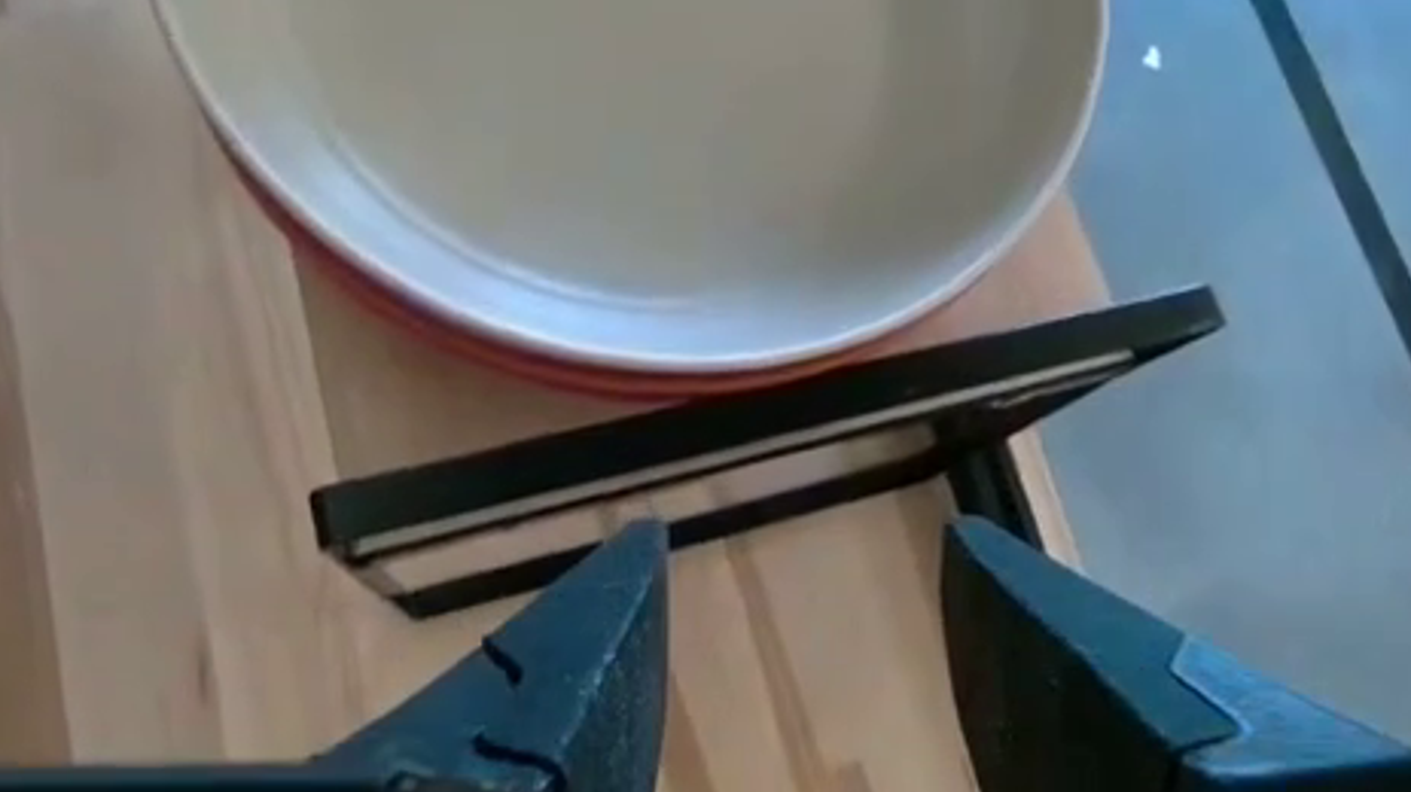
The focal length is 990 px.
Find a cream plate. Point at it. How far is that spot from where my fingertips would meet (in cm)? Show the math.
Where the fingertips would meet: at (817, 561), depth ≈ 10.9 cm
Cream plate: at (611, 89), depth ≈ 21.6 cm
Ahead = object depth - fingertip depth = 21.6 - 10.9 = 10.7 cm
Right of the fingertips ≈ -3.5 cm
Down from the fingertips ≈ -8.4 cm
Distance = √(ahead² + right² + down²) = √(10.7² + (-3.5)² + (-8.4)²) = 14.0 cm
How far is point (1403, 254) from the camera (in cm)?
165.3
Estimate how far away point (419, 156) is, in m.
0.195
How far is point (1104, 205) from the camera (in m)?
1.542
